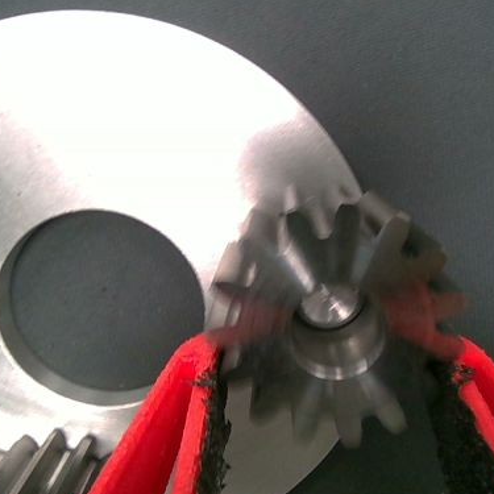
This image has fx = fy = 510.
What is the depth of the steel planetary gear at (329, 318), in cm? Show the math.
Real span ~ 4.2 cm
Edge pixels: (263, 417), (402, 212)
Span in the image = sqrt((402 - 263)**2 + (417 - 212)**2) = 248 px
Distance = focal length * real span / span in the image = 510 * 4.2 / 248 = 8.6 cm
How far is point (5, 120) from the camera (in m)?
0.110
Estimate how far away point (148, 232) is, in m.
0.123
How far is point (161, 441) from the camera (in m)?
0.073
